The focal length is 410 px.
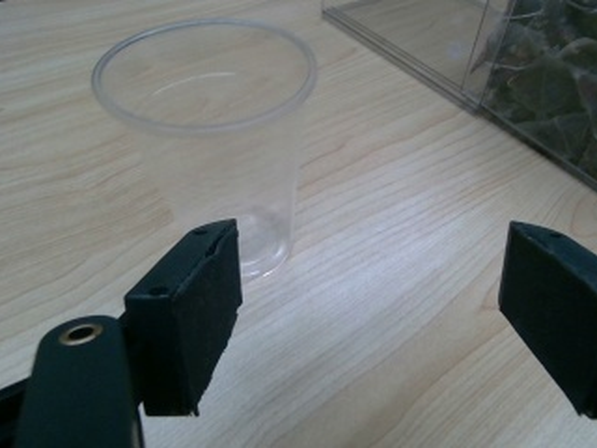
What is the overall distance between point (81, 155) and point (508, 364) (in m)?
0.25

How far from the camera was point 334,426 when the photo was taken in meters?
0.15

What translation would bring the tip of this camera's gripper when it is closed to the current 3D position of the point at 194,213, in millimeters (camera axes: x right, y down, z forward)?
(-56, -11, 38)

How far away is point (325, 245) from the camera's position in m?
0.20

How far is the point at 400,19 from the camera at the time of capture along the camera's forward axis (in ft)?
0.97

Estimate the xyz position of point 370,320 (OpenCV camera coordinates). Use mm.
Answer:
(32, 43, 178)

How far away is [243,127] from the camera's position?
4.55 inches

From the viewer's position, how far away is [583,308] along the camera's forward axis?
0.07 metres

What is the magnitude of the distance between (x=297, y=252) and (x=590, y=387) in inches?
5.77

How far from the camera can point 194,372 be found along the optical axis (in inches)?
2.98

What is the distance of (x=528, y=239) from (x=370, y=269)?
0.11m

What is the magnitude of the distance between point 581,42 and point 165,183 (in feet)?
0.72

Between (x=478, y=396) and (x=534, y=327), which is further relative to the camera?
(x=478, y=396)

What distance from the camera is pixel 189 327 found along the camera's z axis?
0.07m

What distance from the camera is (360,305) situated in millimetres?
183

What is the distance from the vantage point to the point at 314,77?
5.11 inches

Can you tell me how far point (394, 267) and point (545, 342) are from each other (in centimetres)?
11.7

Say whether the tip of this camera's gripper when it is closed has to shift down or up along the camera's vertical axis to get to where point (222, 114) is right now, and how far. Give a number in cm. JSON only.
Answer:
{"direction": "up", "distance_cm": 5.4}

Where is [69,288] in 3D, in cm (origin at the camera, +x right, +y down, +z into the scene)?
(-10.3, 2.9, 19.2)

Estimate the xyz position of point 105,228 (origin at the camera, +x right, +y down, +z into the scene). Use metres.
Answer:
(-0.098, 0.002, 0.214)

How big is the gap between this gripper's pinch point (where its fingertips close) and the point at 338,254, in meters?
0.09

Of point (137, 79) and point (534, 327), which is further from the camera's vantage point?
point (137, 79)

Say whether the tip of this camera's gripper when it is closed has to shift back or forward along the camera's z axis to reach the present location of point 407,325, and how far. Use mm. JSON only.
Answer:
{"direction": "forward", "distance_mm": 63}

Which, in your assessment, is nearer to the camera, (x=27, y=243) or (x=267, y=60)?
(x=267, y=60)

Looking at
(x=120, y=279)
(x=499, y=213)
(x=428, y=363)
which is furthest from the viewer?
(x=499, y=213)

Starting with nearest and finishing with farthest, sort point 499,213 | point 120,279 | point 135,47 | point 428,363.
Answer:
point 135,47 < point 428,363 < point 120,279 < point 499,213

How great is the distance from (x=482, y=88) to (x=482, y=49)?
0.083 ft
